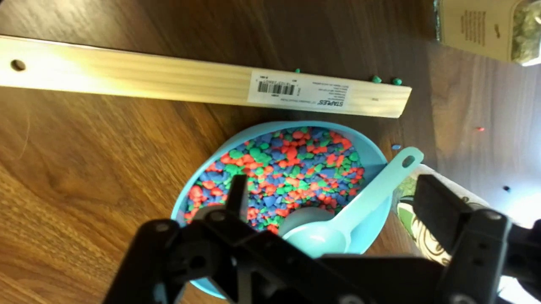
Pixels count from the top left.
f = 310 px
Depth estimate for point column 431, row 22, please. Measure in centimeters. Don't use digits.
Twenty-six centimetres
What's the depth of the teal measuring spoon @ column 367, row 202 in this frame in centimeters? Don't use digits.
Twenty-four centimetres
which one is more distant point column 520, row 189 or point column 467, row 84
Point column 520, row 189
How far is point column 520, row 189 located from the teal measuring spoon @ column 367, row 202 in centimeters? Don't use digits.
Thirty-one centimetres
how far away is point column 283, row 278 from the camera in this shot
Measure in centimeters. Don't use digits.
Eight centimetres
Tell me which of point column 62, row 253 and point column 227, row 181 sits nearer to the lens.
Point column 227, row 181
